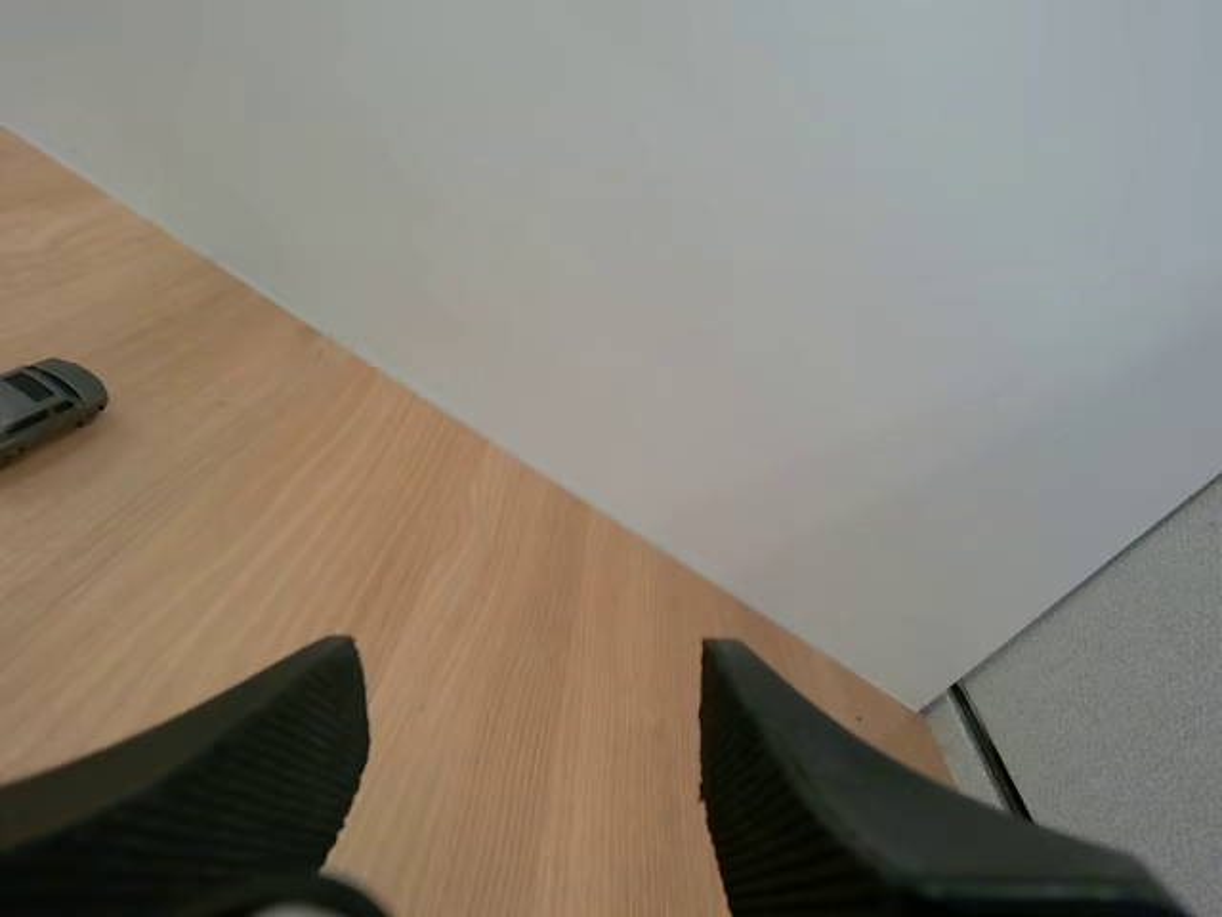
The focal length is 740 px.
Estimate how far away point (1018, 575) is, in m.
0.54
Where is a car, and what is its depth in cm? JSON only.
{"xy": [48, 404], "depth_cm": 27.0}
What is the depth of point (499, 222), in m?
0.43
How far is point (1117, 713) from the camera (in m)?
0.47
